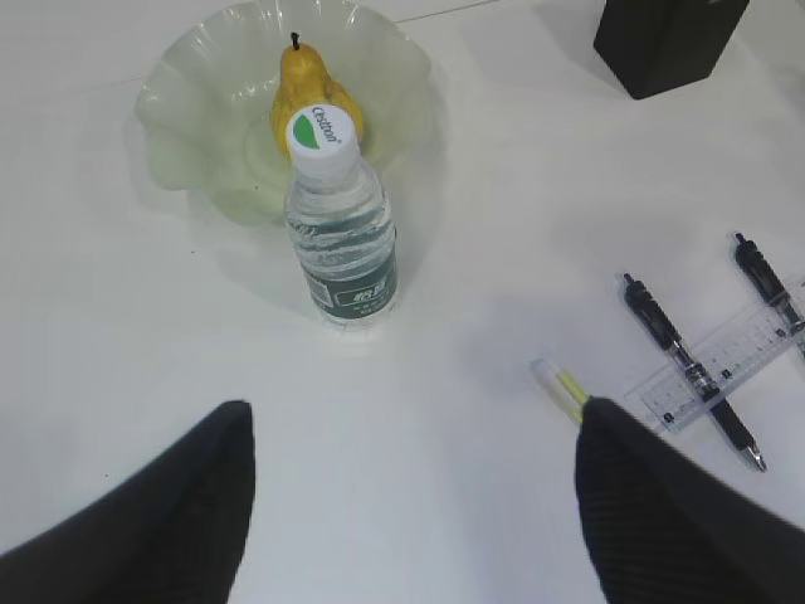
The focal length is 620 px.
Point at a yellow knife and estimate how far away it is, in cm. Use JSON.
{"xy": [560, 384], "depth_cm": 39.7}
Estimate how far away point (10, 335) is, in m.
0.430
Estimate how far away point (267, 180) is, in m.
0.484
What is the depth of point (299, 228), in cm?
32.1
